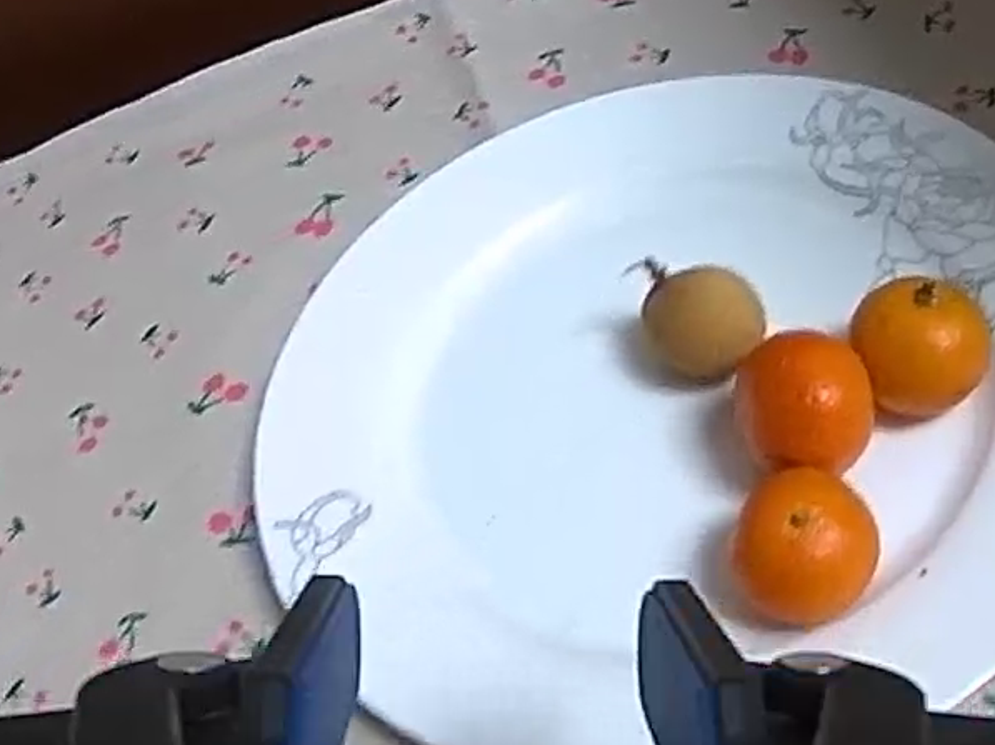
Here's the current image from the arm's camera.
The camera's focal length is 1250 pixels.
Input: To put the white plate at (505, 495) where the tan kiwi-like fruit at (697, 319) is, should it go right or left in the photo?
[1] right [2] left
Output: [1]
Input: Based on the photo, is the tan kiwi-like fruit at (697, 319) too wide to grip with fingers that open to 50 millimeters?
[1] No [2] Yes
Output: [1]
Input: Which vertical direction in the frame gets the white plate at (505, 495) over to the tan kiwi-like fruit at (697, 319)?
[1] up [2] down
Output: [1]
